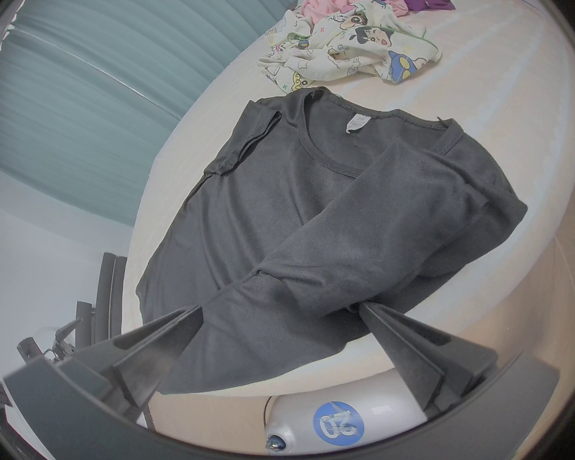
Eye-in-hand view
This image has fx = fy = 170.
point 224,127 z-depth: 349 mm
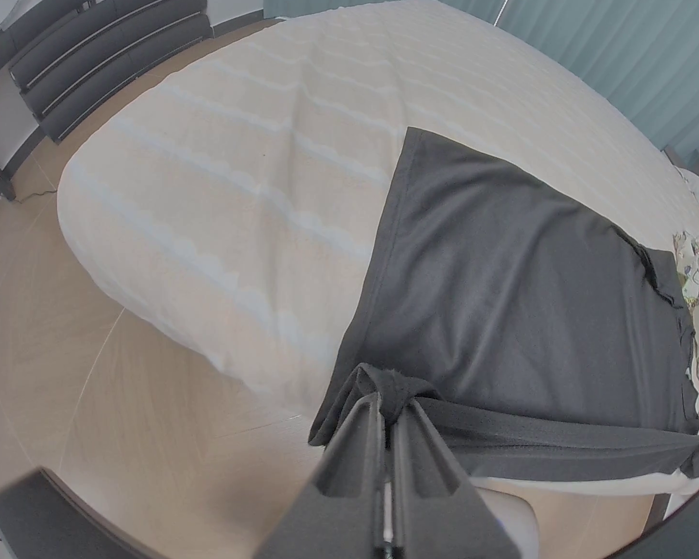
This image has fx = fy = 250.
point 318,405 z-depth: 174 mm
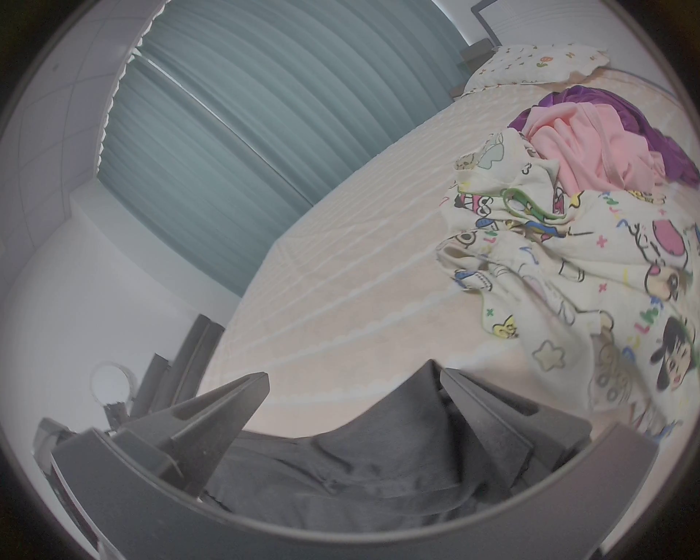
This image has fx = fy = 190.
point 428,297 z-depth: 207 mm
